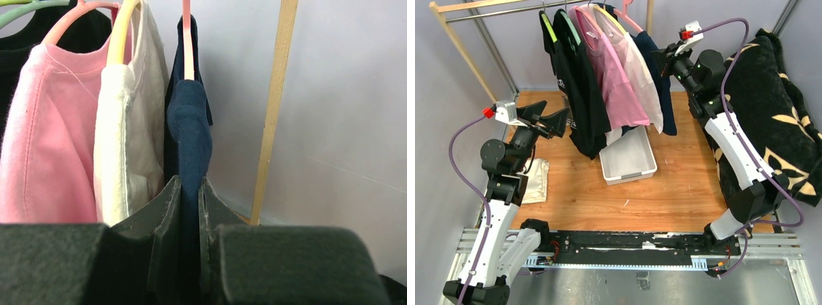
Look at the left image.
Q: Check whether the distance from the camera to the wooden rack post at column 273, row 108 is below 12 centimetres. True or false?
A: False
